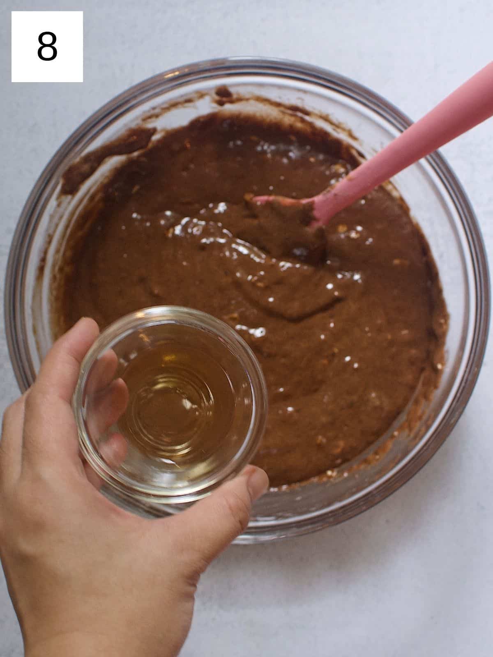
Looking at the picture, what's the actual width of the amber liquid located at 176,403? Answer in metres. It measures about 0.057 m.
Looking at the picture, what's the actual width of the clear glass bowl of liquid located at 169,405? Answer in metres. It measures about 0.086 m.
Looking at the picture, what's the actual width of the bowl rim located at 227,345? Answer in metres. It measures about 0.088 m.
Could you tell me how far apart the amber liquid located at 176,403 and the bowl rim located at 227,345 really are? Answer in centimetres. They're about 3.8 cm apart.
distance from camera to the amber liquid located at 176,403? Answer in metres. Approximately 0.417 m.
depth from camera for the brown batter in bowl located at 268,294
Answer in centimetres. I'd estimate 44.1 cm.
